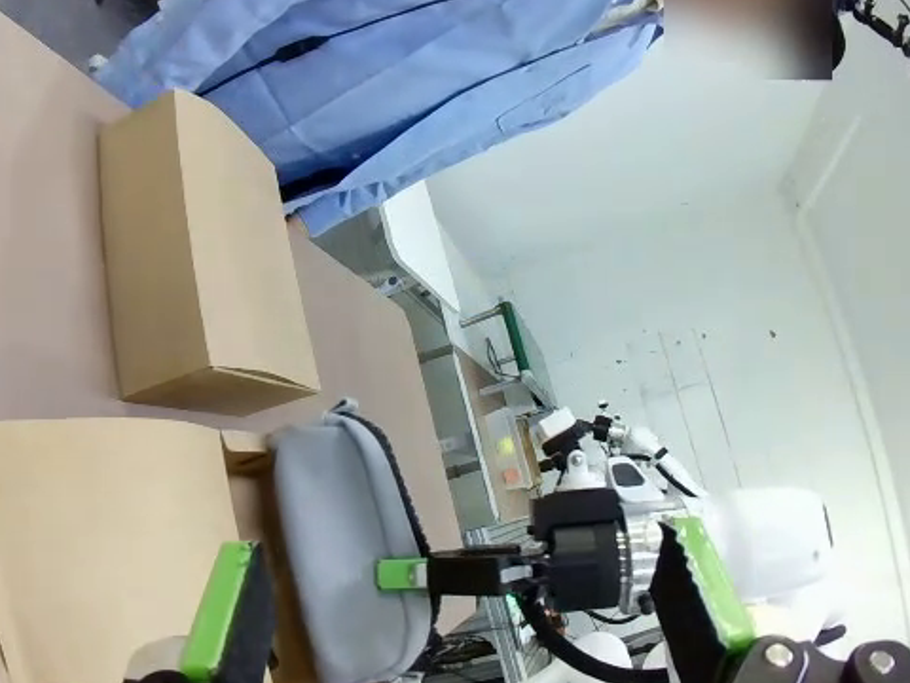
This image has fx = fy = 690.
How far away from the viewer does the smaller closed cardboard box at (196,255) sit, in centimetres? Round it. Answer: 47
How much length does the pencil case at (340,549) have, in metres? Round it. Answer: 0.20
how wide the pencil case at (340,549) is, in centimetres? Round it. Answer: 10
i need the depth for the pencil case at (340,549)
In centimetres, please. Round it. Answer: 49
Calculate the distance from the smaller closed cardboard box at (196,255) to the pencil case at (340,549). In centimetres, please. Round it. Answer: 24
